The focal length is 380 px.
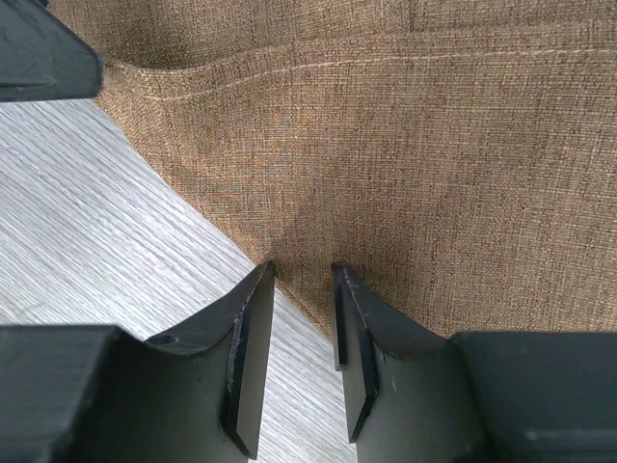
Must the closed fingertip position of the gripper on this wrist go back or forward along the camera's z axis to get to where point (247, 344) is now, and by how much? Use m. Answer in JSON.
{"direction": "back", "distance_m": 0.062}

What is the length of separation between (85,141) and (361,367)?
0.526ft

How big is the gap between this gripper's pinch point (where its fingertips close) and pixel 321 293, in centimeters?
1.1

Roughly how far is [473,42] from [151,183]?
137mm

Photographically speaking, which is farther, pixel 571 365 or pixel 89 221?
pixel 89 221

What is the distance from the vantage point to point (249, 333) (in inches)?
3.52

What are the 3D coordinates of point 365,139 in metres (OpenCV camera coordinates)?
(0.020, -0.032, 0.133)

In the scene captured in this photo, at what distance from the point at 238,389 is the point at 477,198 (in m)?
0.10

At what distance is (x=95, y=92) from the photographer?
0.11 meters

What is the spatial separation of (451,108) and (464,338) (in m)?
0.11

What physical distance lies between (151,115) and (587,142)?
0.502 ft

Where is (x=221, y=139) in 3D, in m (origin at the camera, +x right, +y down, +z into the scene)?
(-0.034, -0.035, 0.144)

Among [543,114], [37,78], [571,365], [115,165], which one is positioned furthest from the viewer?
[115,165]

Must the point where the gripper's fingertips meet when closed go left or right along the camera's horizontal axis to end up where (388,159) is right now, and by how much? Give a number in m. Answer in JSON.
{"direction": "right", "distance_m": 0.031}

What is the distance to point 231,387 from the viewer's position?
75mm

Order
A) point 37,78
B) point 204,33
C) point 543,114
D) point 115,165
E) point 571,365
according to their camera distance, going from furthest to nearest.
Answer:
point 115,165 → point 204,33 → point 543,114 → point 37,78 → point 571,365

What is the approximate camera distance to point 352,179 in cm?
13.8

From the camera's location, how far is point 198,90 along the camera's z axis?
14.0cm

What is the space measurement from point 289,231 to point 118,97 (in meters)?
0.09

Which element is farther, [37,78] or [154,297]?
[154,297]

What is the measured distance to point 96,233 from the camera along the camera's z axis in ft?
0.59

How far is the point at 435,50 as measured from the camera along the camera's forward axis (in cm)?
12.3

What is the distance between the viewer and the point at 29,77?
0.315 feet

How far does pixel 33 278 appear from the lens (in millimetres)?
197

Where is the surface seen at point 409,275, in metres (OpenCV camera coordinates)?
(0.037, 0.017, 0.142)

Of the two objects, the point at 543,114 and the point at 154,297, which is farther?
the point at 154,297

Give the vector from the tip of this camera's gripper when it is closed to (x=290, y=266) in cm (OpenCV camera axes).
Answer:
(-0.5, -0.4, 0.3)
